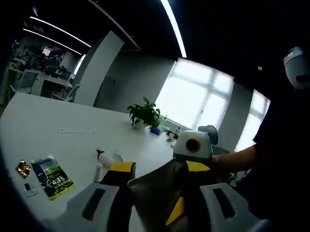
<question>What's the depth of the potted plant near (143, 114) in this frame? Tell me briefly.</question>
<answer>Maybe 108 cm.</answer>
<question>Estimate, in the real 3D scene, the distance from the red cap near (99, 153) to the potted plant near (143, 114). Tell me briefly.</question>
<answer>They're about 73 cm apart.</answer>
<question>What's the camera depth reading for point (161, 82)? Tell me briefly.</question>
<answer>Close to 277 cm.</answer>
